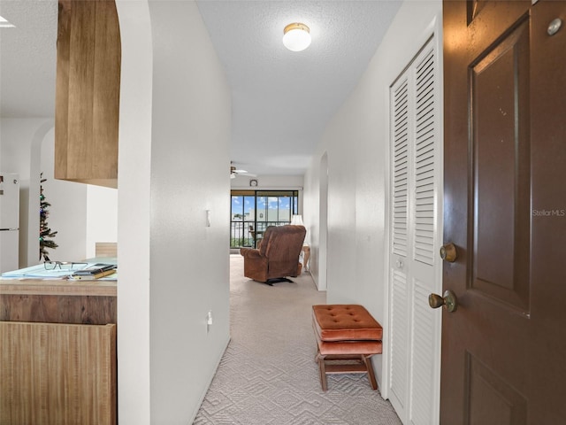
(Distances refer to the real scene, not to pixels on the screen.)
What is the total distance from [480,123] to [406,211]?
899 millimetres

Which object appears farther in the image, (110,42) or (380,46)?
(380,46)

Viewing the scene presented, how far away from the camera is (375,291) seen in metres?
2.22

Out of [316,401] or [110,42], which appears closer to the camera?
[110,42]

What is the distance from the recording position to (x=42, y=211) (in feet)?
14.9

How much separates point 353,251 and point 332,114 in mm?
1870

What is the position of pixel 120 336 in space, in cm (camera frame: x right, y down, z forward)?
(-70, 54, 128)

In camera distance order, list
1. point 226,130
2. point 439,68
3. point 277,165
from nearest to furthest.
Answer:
point 439,68 → point 226,130 → point 277,165

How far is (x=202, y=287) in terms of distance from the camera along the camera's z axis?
6.68 feet

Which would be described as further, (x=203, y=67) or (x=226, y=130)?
(x=226, y=130)

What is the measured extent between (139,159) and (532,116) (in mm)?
1304

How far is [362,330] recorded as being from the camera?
2051mm

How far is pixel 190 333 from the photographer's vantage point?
177 cm

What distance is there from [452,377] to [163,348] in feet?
3.91

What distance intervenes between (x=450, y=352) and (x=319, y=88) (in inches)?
104

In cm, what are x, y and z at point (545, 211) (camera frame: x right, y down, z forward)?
(58, 0, 66)

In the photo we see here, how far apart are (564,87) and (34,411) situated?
2.20 meters

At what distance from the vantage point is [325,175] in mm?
5148

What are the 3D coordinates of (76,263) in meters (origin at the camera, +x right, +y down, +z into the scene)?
(-1.31, 0.32, 1.88)

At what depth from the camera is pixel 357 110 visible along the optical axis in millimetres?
2783

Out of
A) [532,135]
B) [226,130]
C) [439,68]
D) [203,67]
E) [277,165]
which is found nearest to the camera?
[532,135]

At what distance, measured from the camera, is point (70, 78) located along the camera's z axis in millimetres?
1461

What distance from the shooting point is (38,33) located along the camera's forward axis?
2152 mm
